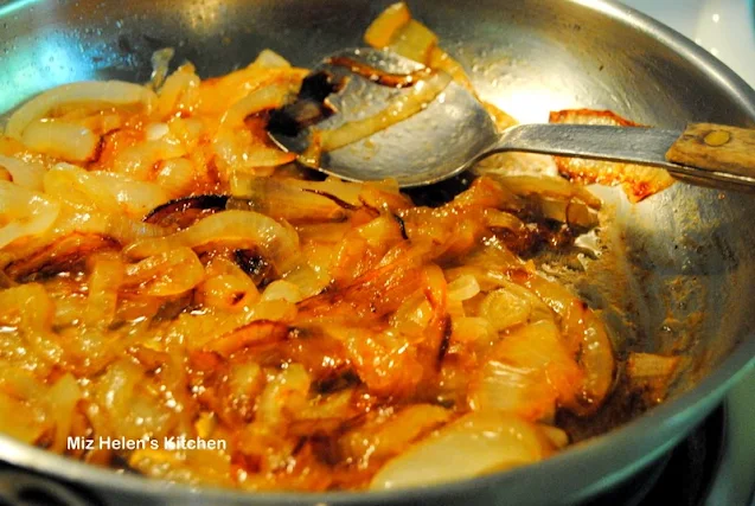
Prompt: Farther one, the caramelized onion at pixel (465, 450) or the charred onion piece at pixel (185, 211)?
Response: the charred onion piece

